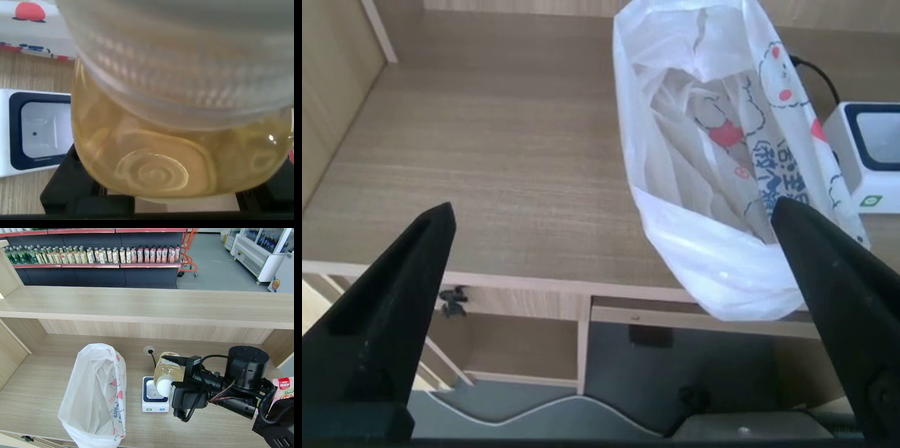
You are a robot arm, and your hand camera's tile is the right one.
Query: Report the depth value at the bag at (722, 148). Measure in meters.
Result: 0.504 m
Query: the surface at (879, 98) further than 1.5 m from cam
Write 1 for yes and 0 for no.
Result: 0
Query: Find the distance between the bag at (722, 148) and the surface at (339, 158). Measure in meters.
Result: 0.459 m
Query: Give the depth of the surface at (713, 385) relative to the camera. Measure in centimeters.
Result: 103.3 cm
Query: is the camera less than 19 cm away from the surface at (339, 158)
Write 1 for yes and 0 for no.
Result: 0
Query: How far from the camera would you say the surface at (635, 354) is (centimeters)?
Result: 106.3 cm
